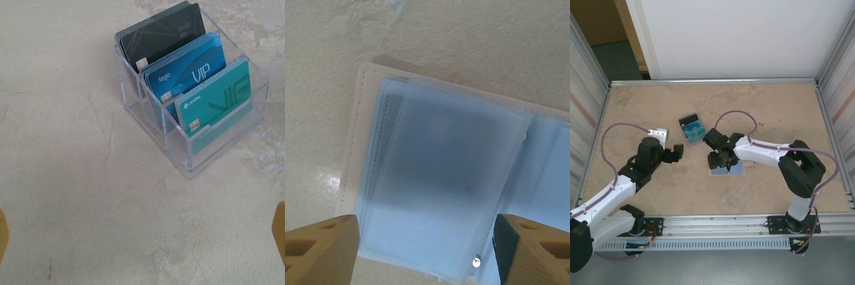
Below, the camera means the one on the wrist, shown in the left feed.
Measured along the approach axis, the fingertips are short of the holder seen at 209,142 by 137 millimeters.
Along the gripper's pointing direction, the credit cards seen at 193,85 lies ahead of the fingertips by 159 millimeters.
